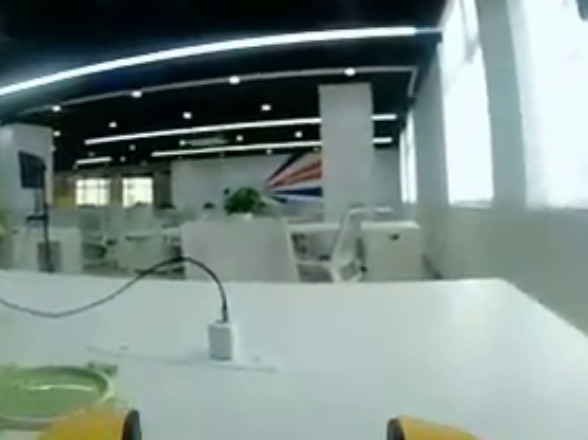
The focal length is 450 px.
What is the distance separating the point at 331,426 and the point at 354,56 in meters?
4.895

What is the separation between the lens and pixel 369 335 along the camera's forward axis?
692 mm

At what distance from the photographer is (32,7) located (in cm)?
319.1

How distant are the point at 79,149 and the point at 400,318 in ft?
17.021

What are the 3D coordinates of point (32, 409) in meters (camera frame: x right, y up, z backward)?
(-0.273, -0.202, -0.385)

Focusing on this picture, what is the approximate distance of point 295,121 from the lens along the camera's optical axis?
525.6 cm

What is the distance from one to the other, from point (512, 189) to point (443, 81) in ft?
6.985

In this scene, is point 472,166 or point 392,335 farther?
point 472,166

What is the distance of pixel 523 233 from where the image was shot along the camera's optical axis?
1990 mm

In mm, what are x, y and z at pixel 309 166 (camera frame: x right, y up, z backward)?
(187, 626, -5203)

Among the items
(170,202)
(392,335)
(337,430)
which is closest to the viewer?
(337,430)

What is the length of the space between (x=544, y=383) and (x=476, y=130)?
277.1 centimetres

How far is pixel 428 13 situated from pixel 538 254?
289.3 centimetres

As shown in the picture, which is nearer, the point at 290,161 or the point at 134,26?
the point at 134,26

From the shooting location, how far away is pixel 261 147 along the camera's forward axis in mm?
5190

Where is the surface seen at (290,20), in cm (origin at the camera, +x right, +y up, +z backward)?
(-2.3, 189.9, -397.7)

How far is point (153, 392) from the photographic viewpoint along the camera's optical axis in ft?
1.538

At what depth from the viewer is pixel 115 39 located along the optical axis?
4022 millimetres

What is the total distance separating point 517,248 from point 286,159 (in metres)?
3.452

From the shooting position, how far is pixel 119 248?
4638 millimetres

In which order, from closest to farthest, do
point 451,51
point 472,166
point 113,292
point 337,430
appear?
point 337,430
point 113,292
point 472,166
point 451,51

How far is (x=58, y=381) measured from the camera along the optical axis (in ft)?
1.521

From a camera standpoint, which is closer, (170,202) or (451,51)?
(451,51)
